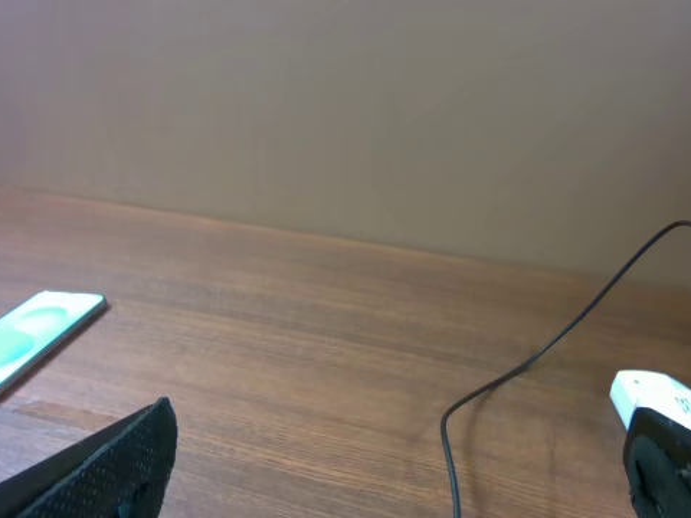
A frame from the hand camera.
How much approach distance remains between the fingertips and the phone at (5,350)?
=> About 23.6cm.
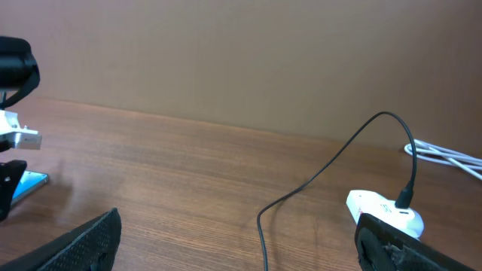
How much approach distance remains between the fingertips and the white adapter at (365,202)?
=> About 20.3cm.
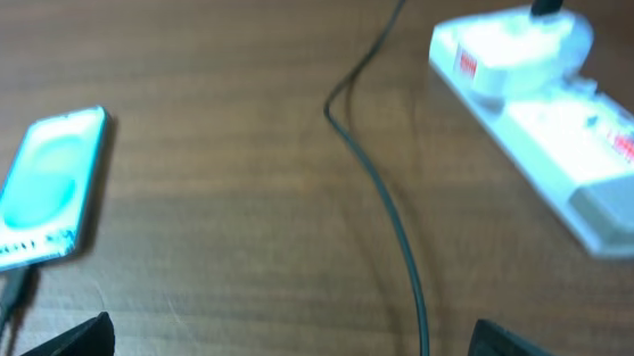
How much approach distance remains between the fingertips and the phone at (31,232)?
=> About 12.9cm.
